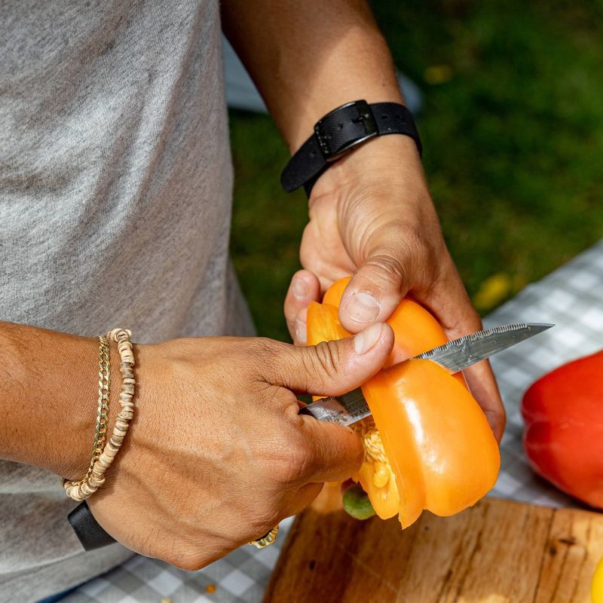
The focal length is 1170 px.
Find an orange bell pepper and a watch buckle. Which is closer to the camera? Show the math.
Orange bell pepper: at (415, 423), depth ≈ 44.5 cm
Watch buckle: at (360, 118), depth ≈ 53.2 cm
Compare the depths: 44.5 < 53.2
Closer: orange bell pepper
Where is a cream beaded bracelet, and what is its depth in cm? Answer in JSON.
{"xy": [120, 419], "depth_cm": 41.6}
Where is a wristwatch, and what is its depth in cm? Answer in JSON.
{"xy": [345, 138], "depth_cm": 53.6}
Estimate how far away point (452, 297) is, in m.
0.532
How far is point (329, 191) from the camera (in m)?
0.557
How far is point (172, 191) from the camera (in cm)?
50.3
